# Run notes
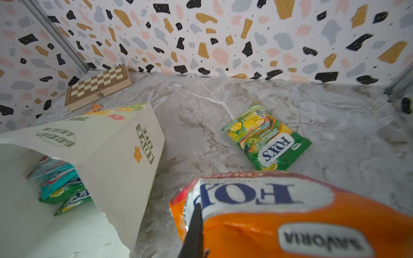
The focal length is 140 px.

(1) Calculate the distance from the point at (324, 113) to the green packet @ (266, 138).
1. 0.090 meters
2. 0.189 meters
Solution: 2.
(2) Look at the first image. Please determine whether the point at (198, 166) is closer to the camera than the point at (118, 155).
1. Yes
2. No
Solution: 2.
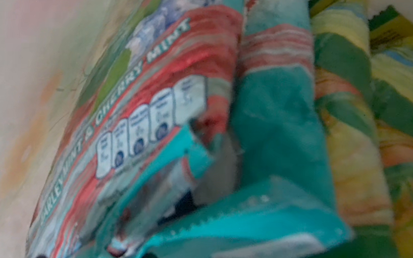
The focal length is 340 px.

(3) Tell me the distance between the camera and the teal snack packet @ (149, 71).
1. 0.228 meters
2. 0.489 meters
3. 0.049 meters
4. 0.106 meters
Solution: 4.
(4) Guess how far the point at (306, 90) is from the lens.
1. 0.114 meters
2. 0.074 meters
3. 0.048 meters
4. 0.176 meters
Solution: 1.
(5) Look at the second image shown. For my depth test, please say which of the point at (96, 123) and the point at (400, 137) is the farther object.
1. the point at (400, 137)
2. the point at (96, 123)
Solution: 1.
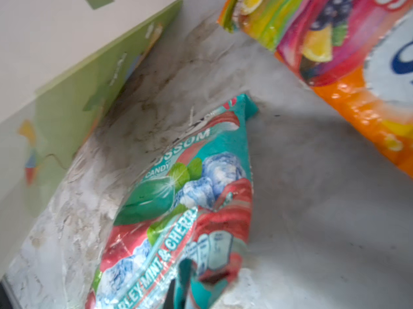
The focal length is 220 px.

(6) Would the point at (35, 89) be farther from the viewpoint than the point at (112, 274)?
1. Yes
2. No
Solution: 2.
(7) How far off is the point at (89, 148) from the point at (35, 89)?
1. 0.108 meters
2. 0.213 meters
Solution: 2.
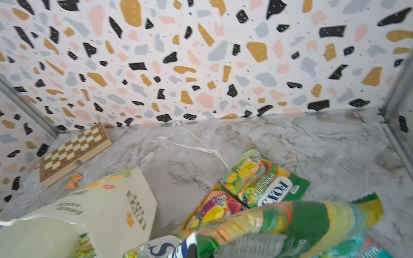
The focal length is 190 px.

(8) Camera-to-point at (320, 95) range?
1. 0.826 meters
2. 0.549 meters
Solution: 2.
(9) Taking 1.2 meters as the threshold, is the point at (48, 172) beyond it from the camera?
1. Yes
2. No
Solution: 2.
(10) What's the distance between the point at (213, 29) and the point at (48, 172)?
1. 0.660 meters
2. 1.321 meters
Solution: 1.
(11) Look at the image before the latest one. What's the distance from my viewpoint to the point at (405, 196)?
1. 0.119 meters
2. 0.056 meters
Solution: 1.
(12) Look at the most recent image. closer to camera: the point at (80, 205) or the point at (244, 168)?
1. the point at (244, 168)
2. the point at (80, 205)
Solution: 2.
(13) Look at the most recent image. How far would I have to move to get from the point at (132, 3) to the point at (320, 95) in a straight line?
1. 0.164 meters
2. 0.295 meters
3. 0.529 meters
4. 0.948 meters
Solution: 3.
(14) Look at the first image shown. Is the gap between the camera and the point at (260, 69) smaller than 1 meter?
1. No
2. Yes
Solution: 2.
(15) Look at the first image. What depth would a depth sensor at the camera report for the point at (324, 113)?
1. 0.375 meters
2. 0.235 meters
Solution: 1.
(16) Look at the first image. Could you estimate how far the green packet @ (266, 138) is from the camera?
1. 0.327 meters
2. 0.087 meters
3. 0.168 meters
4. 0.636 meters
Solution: 1.
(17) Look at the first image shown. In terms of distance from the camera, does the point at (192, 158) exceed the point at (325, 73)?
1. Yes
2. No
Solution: 2.
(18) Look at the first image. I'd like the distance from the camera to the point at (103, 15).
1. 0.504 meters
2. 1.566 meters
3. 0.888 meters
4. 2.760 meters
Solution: 1.
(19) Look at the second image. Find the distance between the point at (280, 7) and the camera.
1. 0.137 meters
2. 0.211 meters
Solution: 1.
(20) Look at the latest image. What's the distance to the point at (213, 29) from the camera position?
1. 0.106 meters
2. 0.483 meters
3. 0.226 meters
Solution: 2.
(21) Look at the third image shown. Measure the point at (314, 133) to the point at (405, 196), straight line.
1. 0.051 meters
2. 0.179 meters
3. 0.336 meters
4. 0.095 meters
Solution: 1.
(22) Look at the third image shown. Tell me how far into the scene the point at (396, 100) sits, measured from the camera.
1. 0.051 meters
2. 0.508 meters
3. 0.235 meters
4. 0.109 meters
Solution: 4.
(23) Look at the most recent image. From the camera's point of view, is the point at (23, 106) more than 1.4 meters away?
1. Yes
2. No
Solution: 2.
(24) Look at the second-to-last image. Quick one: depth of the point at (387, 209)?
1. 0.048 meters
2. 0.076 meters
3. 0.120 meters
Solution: 3.
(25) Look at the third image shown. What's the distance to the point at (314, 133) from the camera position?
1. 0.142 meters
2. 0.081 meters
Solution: 1.
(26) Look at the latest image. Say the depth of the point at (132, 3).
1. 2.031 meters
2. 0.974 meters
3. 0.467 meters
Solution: 3.
